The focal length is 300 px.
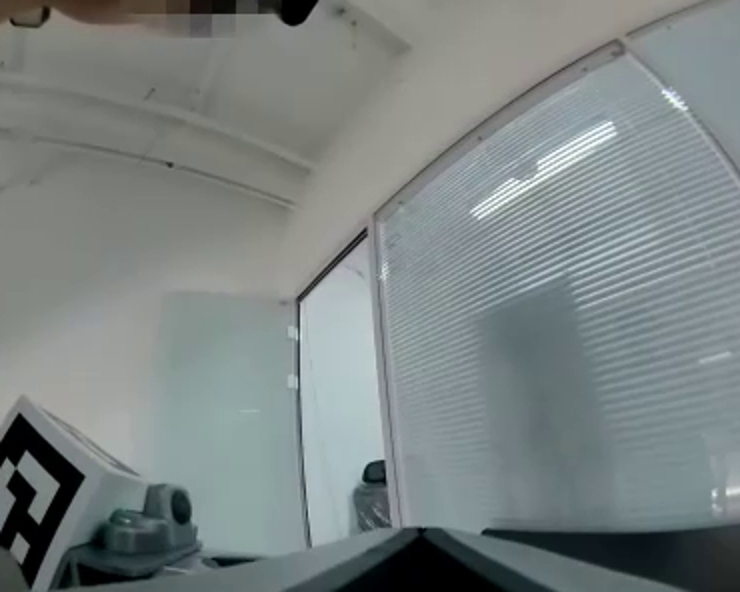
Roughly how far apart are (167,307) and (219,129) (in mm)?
1274

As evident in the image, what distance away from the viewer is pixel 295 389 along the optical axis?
1746 millimetres

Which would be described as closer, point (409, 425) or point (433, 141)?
point (409, 425)

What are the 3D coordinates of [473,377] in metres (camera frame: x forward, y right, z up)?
(0.798, 0.290, -0.223)

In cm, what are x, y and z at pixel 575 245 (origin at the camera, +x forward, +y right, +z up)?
(66.4, 49.8, 15.2)

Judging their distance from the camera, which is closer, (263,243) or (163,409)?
(163,409)

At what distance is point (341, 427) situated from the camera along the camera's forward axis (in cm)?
189.0

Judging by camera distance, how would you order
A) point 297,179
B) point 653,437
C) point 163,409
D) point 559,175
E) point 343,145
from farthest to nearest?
point 297,179 → point 343,145 → point 163,409 → point 559,175 → point 653,437

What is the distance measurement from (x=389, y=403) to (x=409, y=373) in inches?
5.68

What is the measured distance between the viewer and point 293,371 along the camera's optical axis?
1795 mm

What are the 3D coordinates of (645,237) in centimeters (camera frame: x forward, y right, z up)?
(52.4, 59.4, 17.1)

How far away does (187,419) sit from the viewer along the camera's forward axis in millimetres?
1447

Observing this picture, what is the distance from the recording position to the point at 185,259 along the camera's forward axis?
6.134 feet

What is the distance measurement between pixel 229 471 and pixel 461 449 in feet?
4.26

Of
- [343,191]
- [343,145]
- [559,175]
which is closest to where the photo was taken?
[559,175]

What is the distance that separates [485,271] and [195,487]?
1685 mm

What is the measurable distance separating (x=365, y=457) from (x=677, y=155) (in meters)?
2.16

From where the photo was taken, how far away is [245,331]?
1.80 metres

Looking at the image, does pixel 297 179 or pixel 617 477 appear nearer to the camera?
pixel 617 477

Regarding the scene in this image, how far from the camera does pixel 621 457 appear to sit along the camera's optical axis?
0.42 meters

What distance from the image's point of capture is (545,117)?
0.84 metres

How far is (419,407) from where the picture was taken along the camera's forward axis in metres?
0.93

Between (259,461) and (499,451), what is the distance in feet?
4.42
